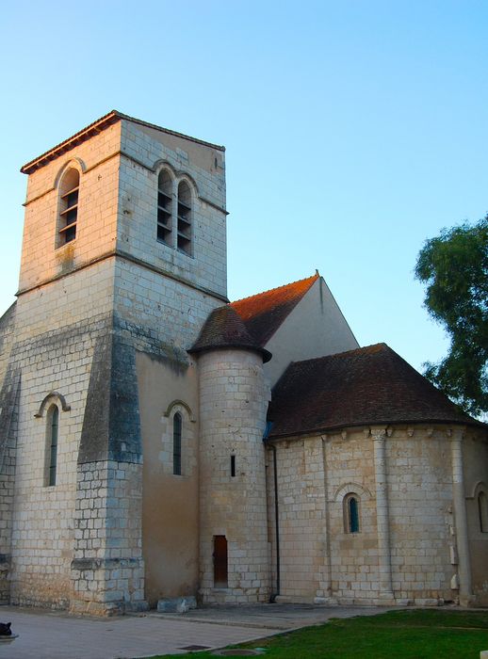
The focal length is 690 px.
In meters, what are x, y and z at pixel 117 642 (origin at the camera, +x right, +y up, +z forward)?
(-2.23, -5.51, 12.11)

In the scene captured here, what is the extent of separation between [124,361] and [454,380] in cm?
874

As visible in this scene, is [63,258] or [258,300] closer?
[63,258]

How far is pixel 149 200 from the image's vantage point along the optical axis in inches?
820

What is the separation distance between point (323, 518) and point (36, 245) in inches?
486

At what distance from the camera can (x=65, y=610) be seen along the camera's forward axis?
16.8 m

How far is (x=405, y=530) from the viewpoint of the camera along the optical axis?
56.3 feet

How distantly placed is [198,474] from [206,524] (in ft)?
4.63

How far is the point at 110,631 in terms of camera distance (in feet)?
44.2

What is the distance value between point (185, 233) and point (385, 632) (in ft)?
46.1

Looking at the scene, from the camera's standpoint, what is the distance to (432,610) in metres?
15.4

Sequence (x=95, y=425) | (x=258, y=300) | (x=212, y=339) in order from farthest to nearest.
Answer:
(x=258, y=300)
(x=212, y=339)
(x=95, y=425)

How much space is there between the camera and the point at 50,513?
59.5 ft

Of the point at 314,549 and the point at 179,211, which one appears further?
the point at 179,211

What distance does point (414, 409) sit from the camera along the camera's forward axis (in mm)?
17828

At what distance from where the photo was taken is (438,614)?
48.0 feet

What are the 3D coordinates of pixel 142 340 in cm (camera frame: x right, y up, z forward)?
(-279, -30, 1898)

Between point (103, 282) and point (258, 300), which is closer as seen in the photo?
point (103, 282)

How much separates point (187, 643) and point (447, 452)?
29.4 ft

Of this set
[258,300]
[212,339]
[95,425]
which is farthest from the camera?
[258,300]

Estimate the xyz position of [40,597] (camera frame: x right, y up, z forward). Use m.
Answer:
(-5.26, -6.91, 17.75)

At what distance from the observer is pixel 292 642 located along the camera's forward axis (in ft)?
37.2

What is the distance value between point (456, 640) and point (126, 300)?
1200cm
